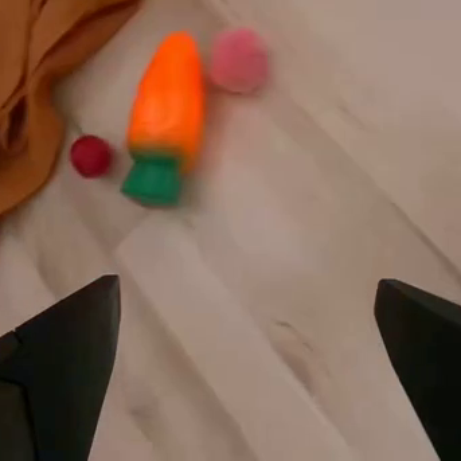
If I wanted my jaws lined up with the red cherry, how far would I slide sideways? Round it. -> left: 7 centimetres
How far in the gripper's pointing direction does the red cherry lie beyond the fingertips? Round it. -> 15 centimetres
